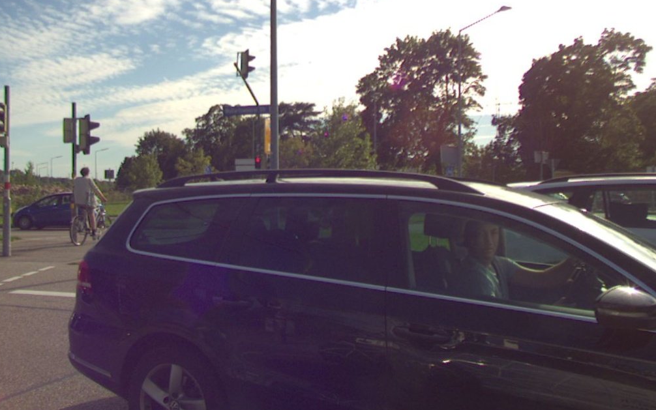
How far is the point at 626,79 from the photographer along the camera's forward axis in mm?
59574

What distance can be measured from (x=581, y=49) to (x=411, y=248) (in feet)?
226

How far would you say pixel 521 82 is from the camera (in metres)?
69.7

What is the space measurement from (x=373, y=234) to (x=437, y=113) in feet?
246

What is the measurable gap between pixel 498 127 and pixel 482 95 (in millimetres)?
14479

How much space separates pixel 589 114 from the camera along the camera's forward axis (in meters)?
59.6

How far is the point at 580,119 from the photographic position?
6051 centimetres

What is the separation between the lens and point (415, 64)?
74.1 meters

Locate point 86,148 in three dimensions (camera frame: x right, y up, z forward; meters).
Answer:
(-6.07, 1.37, 15.71)

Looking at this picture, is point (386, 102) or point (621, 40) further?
point (386, 102)

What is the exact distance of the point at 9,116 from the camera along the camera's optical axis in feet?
42.1

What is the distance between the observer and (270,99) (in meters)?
13.7

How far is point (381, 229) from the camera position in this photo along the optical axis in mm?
3011

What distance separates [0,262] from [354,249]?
10.6 m

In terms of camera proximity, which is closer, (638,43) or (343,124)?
(343,124)

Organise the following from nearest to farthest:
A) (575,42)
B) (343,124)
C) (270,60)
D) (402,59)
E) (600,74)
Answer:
1. (270,60)
2. (343,124)
3. (600,74)
4. (575,42)
5. (402,59)

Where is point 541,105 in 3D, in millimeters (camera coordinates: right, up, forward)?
(19969, 9207, 64674)

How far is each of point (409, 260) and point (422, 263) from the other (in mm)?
78

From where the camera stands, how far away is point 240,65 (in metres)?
22.1

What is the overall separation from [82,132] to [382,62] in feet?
215

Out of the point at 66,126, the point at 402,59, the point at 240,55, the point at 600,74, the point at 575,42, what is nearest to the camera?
the point at 66,126

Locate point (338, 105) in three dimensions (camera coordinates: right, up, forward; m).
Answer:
(0.57, 5.80, 39.36)

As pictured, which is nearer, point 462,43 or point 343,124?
point 343,124
